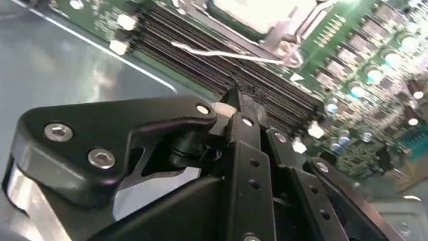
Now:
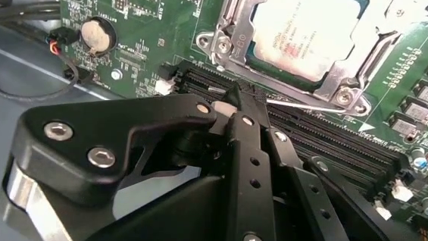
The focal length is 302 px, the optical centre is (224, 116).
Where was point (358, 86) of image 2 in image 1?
[295, 42]
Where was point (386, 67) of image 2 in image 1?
[318, 28]
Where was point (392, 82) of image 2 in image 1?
[321, 42]
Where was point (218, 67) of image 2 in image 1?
[179, 10]
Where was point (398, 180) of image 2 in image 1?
[314, 121]
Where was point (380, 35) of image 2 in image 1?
[317, 2]
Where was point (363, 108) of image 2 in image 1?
[297, 61]
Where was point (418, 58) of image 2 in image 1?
[343, 25]
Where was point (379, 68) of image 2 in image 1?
[313, 29]
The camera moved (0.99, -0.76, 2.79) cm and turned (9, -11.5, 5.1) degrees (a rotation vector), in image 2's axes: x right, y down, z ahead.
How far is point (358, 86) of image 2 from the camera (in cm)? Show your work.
Same point in image 1: (295, 42)
Lens distortion: small
Corrected for the turn = (295, 42) rotated by (-9, 11.5, -5.1) degrees = (355, 79)
Disparity in y = 79 − 86 = -7 px, too small to triangulate
Depth by eye ≈ 15.3 cm
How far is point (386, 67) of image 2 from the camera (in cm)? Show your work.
Same point in image 1: (318, 28)
Lens distortion: small
Corrected for the turn = (318, 28) rotated by (-9, 11.5, -5.1) degrees = (378, 61)
Disparity in x = 378 − 386 = -8 px, too small to triangulate
Depth by eye ≈ 14.8 cm
